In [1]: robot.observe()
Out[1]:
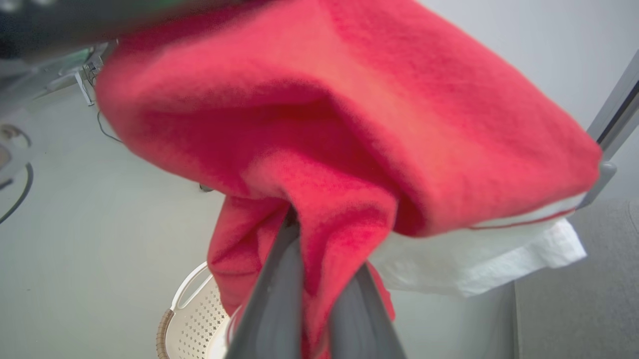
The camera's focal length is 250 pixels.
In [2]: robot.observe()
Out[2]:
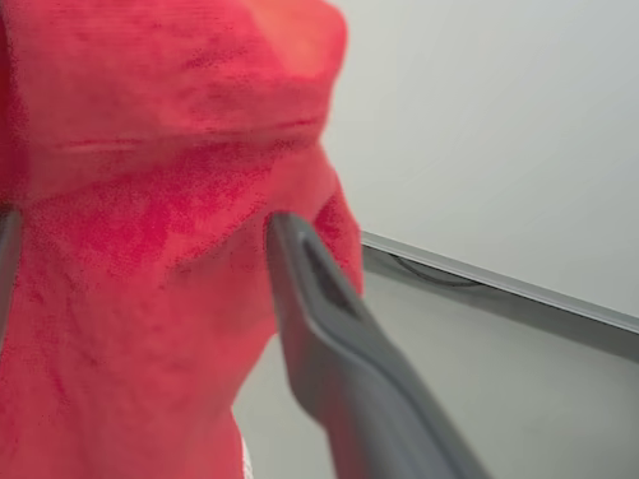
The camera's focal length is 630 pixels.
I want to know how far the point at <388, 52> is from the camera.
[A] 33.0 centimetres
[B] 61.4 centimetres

B

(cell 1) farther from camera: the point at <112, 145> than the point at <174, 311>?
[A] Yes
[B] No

A

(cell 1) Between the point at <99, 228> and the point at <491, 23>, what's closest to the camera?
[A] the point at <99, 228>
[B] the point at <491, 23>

B

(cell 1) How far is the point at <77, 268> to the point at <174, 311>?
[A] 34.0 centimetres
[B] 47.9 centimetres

B

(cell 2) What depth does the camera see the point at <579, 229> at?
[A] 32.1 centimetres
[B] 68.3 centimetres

B

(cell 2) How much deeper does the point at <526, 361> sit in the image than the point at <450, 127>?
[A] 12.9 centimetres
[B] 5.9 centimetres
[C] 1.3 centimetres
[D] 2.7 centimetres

A

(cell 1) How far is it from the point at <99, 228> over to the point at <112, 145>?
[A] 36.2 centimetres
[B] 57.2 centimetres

B

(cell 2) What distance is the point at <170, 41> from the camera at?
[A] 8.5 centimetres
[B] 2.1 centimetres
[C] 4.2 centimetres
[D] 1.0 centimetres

A

